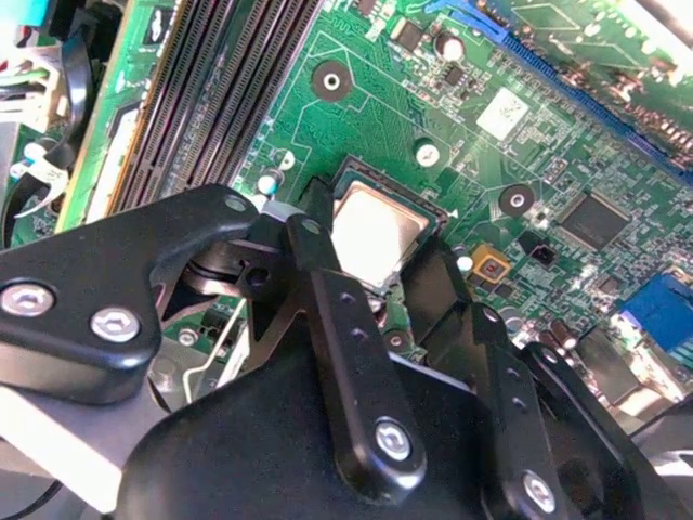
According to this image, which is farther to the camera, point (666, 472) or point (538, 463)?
point (666, 472)

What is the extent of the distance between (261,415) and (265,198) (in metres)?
0.098

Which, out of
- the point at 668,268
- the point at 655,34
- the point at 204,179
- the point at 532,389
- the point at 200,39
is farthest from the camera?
the point at 668,268

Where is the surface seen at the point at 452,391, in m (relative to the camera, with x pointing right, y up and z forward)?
(0.022, -0.028, 0.088)

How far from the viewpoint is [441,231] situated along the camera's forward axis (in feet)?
0.511

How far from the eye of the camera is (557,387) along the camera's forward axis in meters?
0.110

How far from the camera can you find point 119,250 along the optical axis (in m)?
0.076

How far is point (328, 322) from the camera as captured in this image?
79 mm

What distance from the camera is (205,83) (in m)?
0.129

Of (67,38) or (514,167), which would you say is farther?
(514,167)

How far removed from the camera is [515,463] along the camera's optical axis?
0.072 metres

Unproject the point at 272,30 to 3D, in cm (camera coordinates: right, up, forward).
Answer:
(-2.1, 6.4, 11.9)

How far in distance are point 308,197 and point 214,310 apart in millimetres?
71

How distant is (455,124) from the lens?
0.138 metres

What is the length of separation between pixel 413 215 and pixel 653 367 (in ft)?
0.386

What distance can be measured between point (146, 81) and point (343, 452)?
0.365 feet

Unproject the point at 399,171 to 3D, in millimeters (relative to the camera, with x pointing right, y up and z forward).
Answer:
(18, 29, 146)

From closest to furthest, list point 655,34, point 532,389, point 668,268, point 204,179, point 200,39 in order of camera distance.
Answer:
1. point 655,34
2. point 532,389
3. point 200,39
4. point 204,179
5. point 668,268

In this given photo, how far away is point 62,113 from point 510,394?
5.26 inches

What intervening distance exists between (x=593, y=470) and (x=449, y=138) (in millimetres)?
100

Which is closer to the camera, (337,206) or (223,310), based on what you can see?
(337,206)

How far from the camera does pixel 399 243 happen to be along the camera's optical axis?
0.501 feet

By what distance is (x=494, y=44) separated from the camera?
4.94 inches
